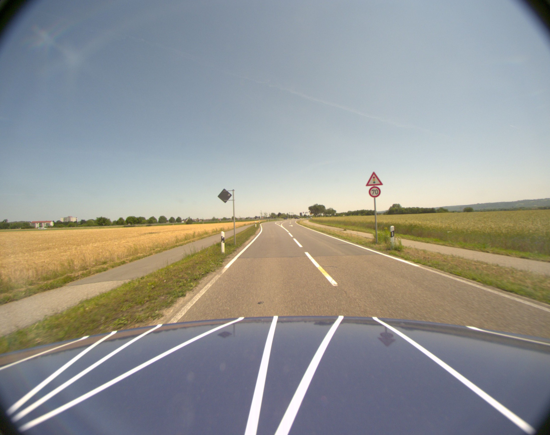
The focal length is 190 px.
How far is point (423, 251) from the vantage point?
1011 cm

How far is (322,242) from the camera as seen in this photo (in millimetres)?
12381

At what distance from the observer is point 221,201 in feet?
35.5

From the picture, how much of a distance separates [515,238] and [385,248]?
7129 millimetres

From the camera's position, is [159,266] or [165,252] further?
[165,252]

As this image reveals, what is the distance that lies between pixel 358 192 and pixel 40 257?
1670 cm

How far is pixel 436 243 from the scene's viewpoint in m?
12.5

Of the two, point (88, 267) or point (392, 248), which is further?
point (88, 267)

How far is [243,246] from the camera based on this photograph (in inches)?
452

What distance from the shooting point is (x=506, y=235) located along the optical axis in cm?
1027

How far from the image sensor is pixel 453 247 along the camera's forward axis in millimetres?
10896

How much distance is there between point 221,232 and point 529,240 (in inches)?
1212

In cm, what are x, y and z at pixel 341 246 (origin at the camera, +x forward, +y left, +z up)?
(1072, -363, -147)

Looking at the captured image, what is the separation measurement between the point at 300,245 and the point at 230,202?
4.72 metres

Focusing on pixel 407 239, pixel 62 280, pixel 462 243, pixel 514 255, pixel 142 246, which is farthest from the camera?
pixel 407 239

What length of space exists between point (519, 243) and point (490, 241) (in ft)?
4.43

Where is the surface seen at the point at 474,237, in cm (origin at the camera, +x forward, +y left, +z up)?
(1153, -1183, -105)

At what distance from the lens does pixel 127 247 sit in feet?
42.3

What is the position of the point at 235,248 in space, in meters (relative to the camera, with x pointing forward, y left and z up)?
(10.49, 2.23, -1.55)

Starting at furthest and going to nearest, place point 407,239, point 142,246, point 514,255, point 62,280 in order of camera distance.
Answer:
point 407,239
point 142,246
point 514,255
point 62,280

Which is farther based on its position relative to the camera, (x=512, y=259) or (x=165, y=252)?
(x=165, y=252)

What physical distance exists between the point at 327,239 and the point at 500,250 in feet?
29.2

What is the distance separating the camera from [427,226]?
50.1ft
